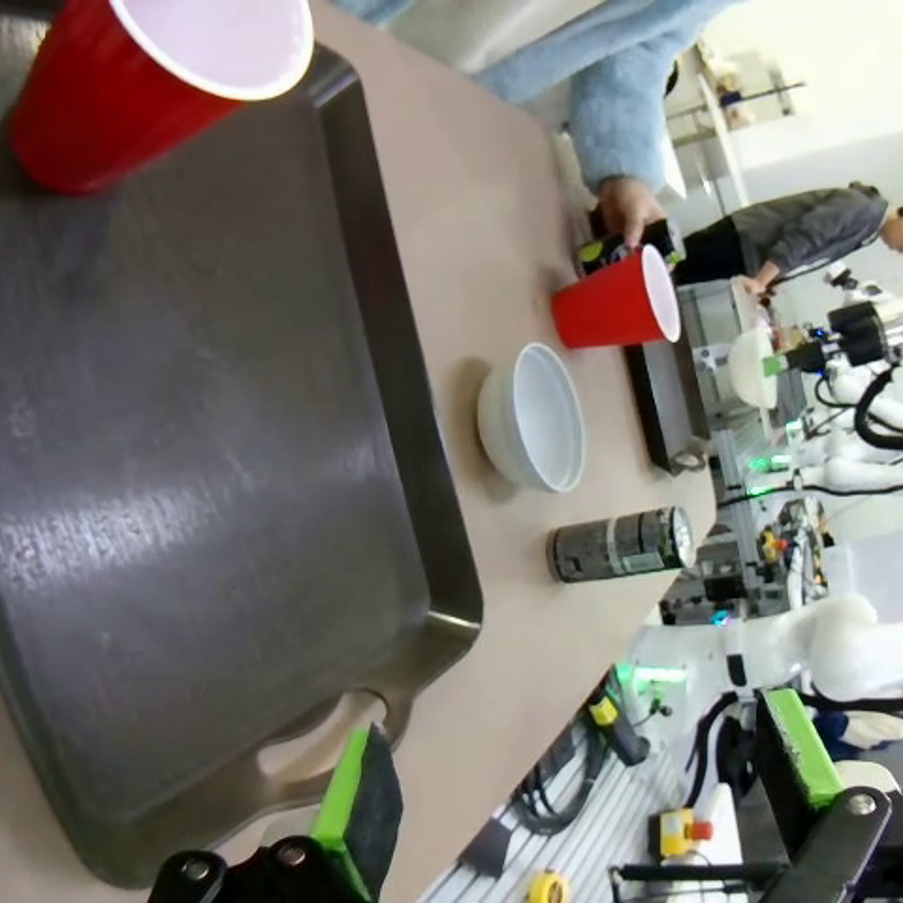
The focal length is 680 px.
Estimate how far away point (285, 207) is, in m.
0.359
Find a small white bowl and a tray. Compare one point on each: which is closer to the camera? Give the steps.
Small white bowl: at (510, 396), depth ≈ 45.4 cm
Tray: at (213, 540), depth ≈ 29.0 cm
Comparison: 29.0 < 45.4
Answer: tray
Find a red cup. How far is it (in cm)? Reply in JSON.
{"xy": [128, 76], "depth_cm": 16.1}
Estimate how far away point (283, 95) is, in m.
0.365
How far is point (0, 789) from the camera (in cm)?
17.3
